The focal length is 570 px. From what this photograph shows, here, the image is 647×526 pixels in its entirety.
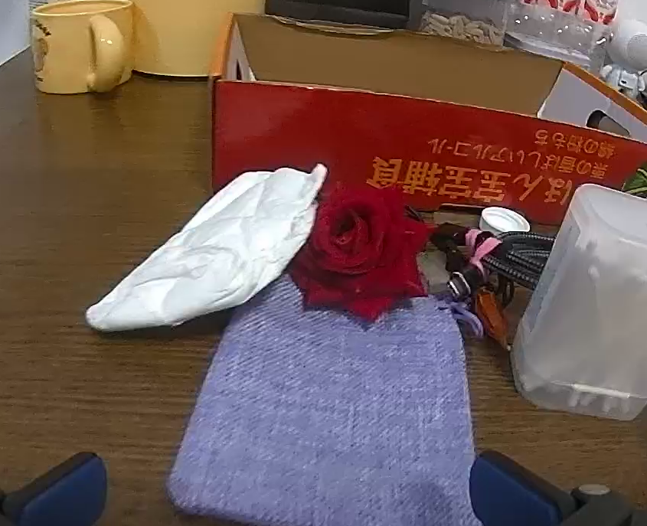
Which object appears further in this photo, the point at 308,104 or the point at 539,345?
the point at 308,104

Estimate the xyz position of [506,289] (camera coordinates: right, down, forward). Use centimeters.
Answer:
(8.5, 1.1, 25.7)

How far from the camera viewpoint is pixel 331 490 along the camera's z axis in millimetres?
167

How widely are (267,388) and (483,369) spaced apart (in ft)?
0.298

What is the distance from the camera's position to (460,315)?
9.66 inches

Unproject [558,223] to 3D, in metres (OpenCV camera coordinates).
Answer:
(0.152, -0.027, 0.348)

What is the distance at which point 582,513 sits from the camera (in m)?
0.084

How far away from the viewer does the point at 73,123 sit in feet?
1.327

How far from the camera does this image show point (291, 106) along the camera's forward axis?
28.7 cm

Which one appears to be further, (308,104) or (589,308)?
(308,104)

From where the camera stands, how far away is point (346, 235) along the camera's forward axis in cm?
22.7

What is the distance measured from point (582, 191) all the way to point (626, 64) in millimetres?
692

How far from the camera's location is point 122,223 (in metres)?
0.288

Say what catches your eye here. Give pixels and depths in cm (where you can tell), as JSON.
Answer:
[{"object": "purple cloth pouch", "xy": [331, 416], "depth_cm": 19.4}, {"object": "clear plastic container", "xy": [614, 308]}, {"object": "crumpled white wrapper", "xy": [217, 263], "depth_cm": 20.5}]

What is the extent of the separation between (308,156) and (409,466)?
181mm

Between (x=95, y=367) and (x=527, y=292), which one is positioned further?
(x=527, y=292)

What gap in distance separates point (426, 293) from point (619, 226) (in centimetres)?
8.6

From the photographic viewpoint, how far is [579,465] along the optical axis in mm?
191
